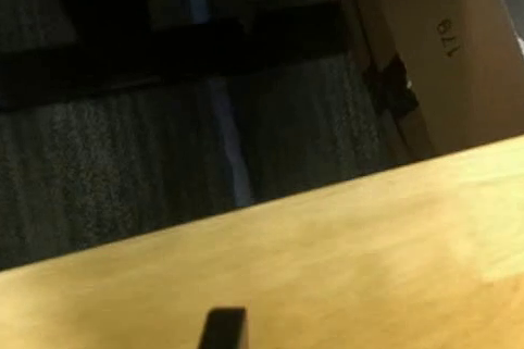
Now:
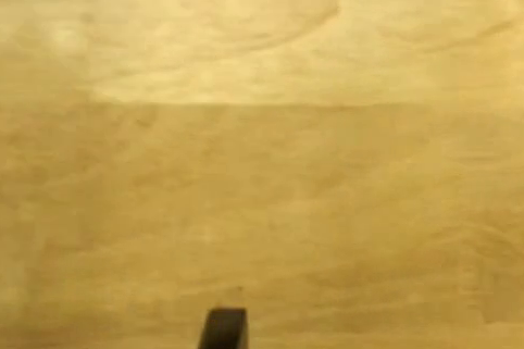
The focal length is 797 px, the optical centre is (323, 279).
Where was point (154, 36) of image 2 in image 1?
[509, 233]
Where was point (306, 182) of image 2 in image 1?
out of view
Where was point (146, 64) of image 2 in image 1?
[508, 252]
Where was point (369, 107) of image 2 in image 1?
out of view
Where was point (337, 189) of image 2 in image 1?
out of view
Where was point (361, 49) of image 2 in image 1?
out of view
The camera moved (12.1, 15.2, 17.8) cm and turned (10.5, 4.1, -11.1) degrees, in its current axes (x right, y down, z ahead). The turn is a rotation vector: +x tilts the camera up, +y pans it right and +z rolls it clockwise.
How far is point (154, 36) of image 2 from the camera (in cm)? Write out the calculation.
In image 1: (509, 233)
Lens distortion: small
Without the rotation = (509, 233) rotated by (-10.5, -4.1, 11.1) degrees = (443, 410)
Parallax in y = 410 − 36 = 374 px
Pixels from centre = 410 − 279 = 131 px
Depth = (focal length × move down − pixels from centre × move ahead) / parallax = (797 × 15.2 − 131 × 17.8) / 374 = (12114.4 − 2331.8) / 374 = 9782.6 / 374 = 26.2 cm
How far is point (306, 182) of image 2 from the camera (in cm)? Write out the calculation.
In image 1: out of view, so can't triangulate
Estimated depth ≈ 26.6 cm
